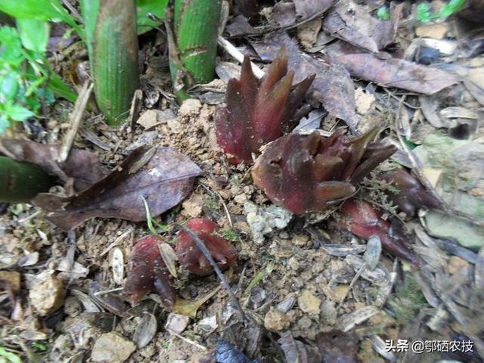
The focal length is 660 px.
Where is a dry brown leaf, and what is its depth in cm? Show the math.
Position in the image: (127, 190)
Edges: (48, 216), (198, 168)
Apparent size = sqrt((198 - 48)^2 + (216 - 168)^2) = 157 px
True size: about 9.6 cm
Distance from the camera = focal length * true size / apparent size = 660 * 9.6 / 157 = 40.4 cm
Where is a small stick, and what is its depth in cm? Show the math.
Position in the image: (214, 267)
Edges: (181, 224), (245, 318)
Apparent size = sqrt((245 - 181)^2 + (318 - 224)^2) = 114 px
True size: about 6.4 cm
Distance from the camera = focal length * true size / apparent size = 660 * 6.4 / 114 = 37.1 cm
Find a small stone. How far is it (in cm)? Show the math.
Position in the image: (47, 293)
Edges: (43, 314), (50, 274)
Apparent size = sqrt((50 - 43)^2 + (314 - 274)^2) = 41 px
True size: about 2.4 cm
Distance from the camera = focal length * true size / apparent size = 660 * 2.4 / 41 = 38.6 cm
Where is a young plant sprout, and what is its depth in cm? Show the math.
Position in the image: (317, 169)
Edges: (255, 182), (394, 149)
Apparent size = sqrt((394 - 255)^2 + (182 - 149)^2) = 143 px
True size: about 8.2 cm
Distance from the camera = focal length * true size / apparent size = 660 * 8.2 / 143 = 37.8 cm
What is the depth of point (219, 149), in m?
0.422
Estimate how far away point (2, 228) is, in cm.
40.8
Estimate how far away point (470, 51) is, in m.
0.460
